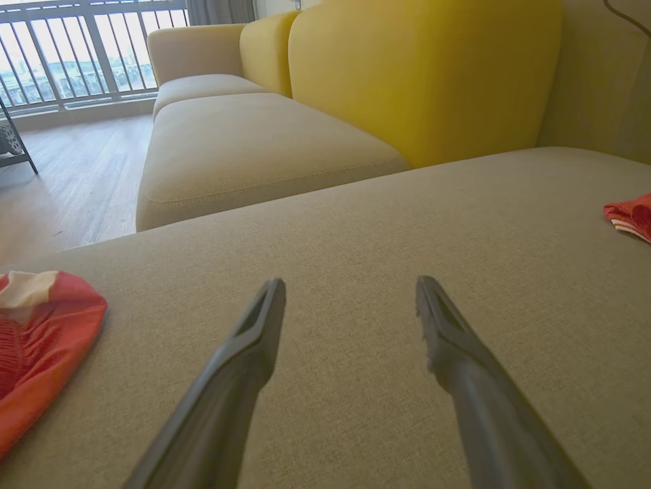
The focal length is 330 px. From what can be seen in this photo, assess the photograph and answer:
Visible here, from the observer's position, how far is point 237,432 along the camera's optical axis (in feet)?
0.219

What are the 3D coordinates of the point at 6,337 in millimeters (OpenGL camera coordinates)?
(-215, -63, -225)

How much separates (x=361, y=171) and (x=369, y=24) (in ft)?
1.437

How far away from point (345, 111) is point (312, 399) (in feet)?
3.385

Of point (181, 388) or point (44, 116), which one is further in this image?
point (44, 116)

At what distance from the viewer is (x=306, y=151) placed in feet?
2.358

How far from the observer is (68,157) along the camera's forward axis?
7.383 feet

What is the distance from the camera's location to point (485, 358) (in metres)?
0.069

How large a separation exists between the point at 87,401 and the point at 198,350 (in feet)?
0.228

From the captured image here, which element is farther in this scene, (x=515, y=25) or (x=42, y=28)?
(x=42, y=28)

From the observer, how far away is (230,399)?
0.216ft

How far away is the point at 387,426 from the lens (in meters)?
0.179

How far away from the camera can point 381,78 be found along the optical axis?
0.844 m

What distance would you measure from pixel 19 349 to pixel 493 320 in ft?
1.087

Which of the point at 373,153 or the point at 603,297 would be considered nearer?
the point at 603,297

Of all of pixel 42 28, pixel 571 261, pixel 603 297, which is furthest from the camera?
pixel 42 28

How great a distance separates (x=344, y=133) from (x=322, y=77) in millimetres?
474

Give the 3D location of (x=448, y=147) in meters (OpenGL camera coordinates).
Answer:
(0.273, 0.216, -0.722)

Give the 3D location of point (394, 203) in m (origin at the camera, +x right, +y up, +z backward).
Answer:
(0.085, 0.050, -0.403)

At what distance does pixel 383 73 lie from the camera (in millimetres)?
834

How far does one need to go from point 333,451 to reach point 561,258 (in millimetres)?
262

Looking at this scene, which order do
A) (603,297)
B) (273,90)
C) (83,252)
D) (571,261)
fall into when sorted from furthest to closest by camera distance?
(273,90), (83,252), (571,261), (603,297)

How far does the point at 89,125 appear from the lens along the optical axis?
3.125 meters
